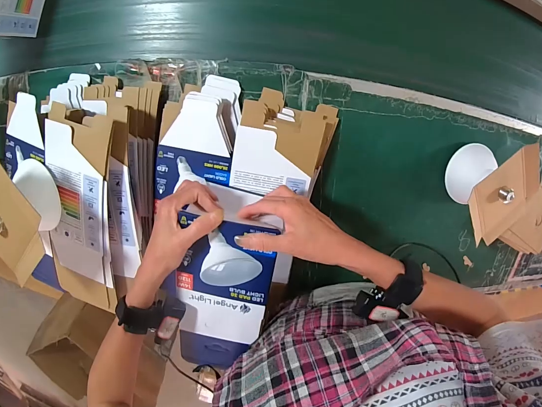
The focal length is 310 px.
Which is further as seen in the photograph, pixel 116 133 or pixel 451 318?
pixel 116 133

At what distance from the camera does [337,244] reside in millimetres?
330

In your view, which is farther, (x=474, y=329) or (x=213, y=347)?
(x=213, y=347)

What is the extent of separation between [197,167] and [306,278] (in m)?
0.290

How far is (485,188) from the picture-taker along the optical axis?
365mm

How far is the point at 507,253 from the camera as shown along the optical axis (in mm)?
541

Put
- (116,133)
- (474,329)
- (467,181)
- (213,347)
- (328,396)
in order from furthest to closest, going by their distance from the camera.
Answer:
(467,181)
(213,347)
(116,133)
(474,329)
(328,396)

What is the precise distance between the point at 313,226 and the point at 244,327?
0.597ft

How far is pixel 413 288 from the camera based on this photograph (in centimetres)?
31.0

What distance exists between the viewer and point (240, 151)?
43.4 cm

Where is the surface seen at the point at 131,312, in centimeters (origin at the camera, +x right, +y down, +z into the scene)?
(-17.0, 12.8, 31.8)

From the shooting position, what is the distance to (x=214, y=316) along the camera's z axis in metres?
0.399

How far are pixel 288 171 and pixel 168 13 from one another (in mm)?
319

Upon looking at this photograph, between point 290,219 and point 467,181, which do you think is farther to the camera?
point 467,181

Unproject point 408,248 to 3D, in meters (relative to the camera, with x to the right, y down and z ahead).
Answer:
(0.256, 0.088, 0.527)

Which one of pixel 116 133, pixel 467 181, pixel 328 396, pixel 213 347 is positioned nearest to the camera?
pixel 328 396

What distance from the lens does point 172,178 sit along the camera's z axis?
45.4 cm

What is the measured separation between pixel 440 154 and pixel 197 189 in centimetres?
40.1

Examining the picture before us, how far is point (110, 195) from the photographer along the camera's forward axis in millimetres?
417

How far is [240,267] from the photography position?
1.204ft

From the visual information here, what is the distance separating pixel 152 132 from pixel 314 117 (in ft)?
0.834

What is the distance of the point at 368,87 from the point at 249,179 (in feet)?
0.756

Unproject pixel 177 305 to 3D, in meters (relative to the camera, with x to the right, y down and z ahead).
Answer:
(-0.131, 0.136, 0.383)
